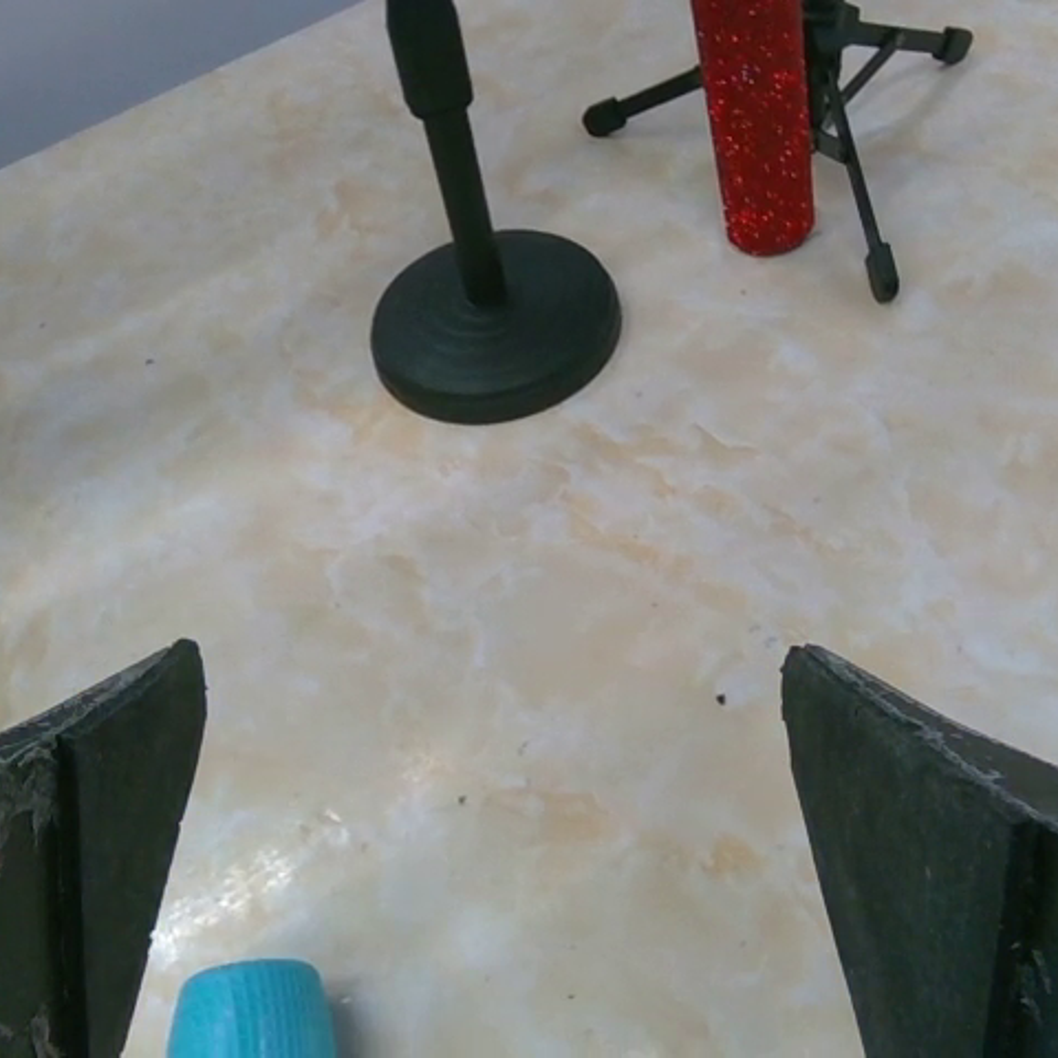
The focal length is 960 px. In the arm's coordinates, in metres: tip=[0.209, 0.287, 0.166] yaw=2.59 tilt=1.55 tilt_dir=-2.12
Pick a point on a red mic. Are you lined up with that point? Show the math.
Red mic: pixel (741, 87)
Spot straight below the gripper: (585, 949)
Gap right in the image ≈ 0.084 m
Gap up in the image ≈ 0.284 m
Image right, in the arm's axes = (cos(yaw), sin(yaw)) = (cos(2.59), sin(2.59)) = (-0.852, 0.524)
Image up, in the arm's axes = (-sin(yaw), cos(yaw)) = (-0.524, -0.852)
Move = gap right · image right + gap up · image up = 0.084 · (-0.852, 0.524) + 0.284 · (-0.524, -0.852) = (-0.220, -0.198) m
New position = tip + move = (0.209, 0.287) + (-0.220, -0.198) = (-0.011, 0.089) m
Length of the move = √((-0.220)² + (-0.198)²) = 0.296 m
Lined up (within 0.02 m)? 0.296 ≥ 0.02, so no
